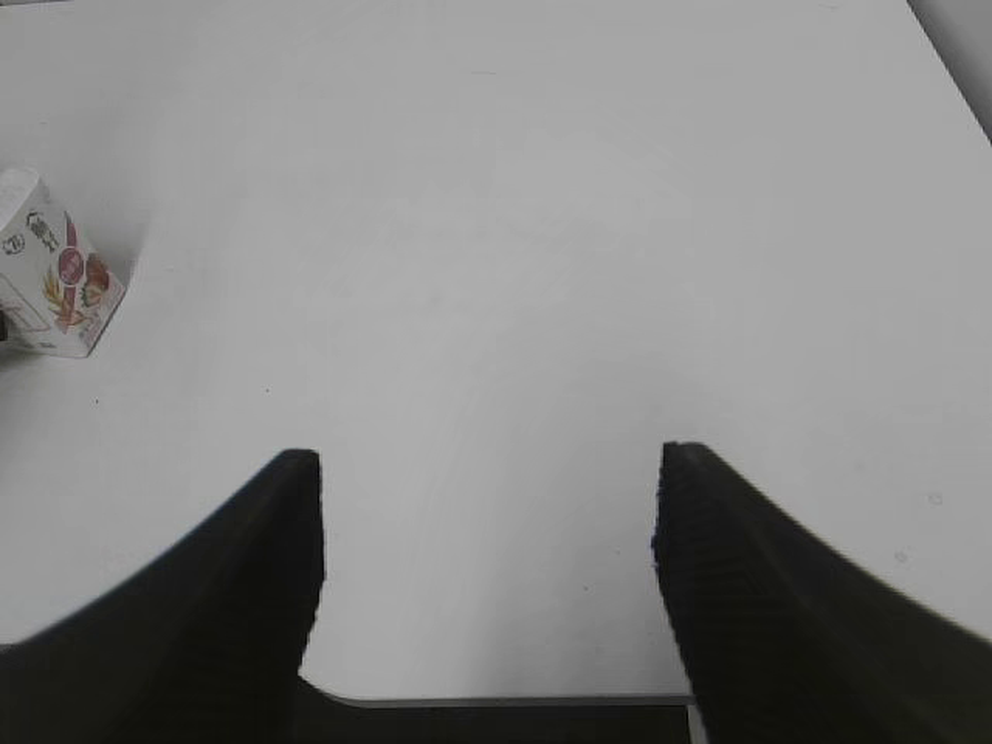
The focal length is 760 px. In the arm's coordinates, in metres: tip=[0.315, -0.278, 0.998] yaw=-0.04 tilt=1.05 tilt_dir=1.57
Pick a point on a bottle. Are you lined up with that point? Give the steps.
Bottle: pixel (55, 285)
Spot straight below the gripper: (523, 736)
Offset right in the picture ≈ -0.228 m
Offset up in the picture ≈ 0.205 m
Picture right, in the arm's axes = (cos(yaw), sin(yaw)) = (cos(-0.04), sin(-0.04)) = (0.999, -0.040)
Picture up, in the arm's axes = (-sin(yaw), cos(yaw)) = (0.040, 0.999)
Move = offset right × picture right + offset up × picture up = -0.228 × (0.999, -0.040) + 0.205 × (0.040, 0.999) = (-0.220, 0.214) m
New position = tip + move = (0.315, -0.278) + (-0.220, 0.214) = (0.095, -0.064) m
Length of the move = √((-0.220)² + 0.214²) = 0.307 m
Lined up (within 0.02 m)? 0.307 ≥ 0.02, so no
